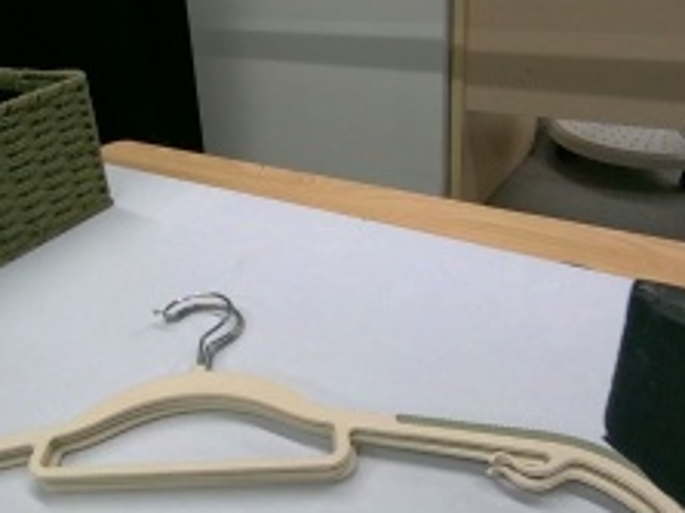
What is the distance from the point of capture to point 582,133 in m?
1.939

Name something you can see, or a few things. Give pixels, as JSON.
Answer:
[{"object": "hanger", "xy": [317, 505]}]

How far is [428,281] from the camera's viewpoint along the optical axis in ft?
1.472

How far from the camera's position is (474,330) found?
0.399m

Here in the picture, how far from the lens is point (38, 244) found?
0.521 m

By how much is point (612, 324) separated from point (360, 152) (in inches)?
53.20

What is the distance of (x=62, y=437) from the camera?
1.063 feet

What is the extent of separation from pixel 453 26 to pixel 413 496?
1345 mm

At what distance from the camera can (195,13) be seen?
1696 mm

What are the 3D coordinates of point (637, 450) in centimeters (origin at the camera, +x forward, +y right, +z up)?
(9.7, 3.9, -2.6)

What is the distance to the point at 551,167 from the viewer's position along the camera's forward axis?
2.015 metres

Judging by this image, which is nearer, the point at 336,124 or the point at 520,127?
the point at 336,124

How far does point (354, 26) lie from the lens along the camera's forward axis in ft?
5.118

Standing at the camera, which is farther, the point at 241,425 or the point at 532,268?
the point at 532,268

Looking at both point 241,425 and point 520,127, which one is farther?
point 520,127

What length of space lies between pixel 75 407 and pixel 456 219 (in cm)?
33.3

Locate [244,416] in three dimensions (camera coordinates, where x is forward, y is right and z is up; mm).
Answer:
(344, -52, -83)

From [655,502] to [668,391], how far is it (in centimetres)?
22.3
